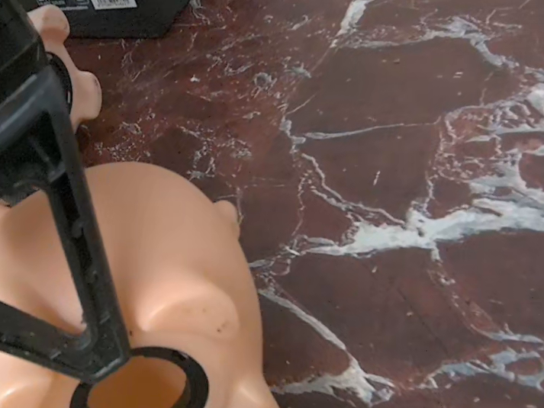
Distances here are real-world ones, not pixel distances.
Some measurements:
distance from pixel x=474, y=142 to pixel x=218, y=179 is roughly 11.9 centimetres
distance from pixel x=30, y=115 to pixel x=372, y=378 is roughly 17.0 centimetres
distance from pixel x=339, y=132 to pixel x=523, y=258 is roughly 10.2 centimetres
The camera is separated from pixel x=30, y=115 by 9.0 centimetres.
